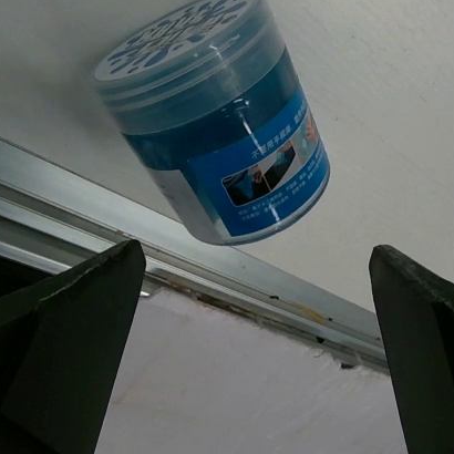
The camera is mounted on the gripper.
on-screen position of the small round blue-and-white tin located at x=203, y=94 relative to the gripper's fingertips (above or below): above
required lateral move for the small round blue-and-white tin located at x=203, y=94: left
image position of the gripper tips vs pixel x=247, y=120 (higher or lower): lower
